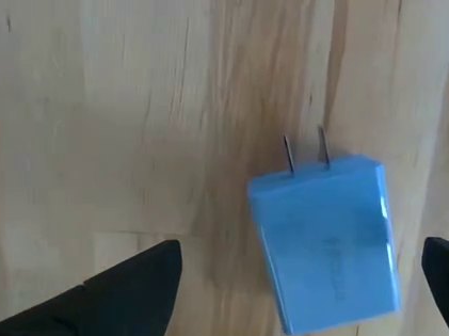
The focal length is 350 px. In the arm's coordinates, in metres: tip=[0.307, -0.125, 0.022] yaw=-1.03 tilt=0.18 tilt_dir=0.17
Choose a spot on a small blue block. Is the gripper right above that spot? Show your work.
Small blue block: pixel (320, 209)
Going straight down, the gripper lands at: (308, 246)
Gap right in the image ≈ 0.004 m
Gap up in the image ≈ 0.013 m
Image right, in the arm's axes = (cos(yaw), sin(yaw)) = (cos(-1.03), sin(-1.03)) = (0.515, -0.857)
Image up, in the arm's axes = (-sin(yaw), cos(yaw)) = (0.857, 0.515)
Move = gap right × image right + gap up × image up = 0.004 × (0.515, -0.857) + 0.013 × (0.857, 0.515) = (0.013, 0.003) m
Target = tip + move = (0.307, -0.125) + (0.013, 0.003) = (0.320, -0.122) m
Distance to move = √(0.013² + 0.003²) = 0.013 m
Lined up (within 0.02 m)? 0.013 < 0.02, so yes
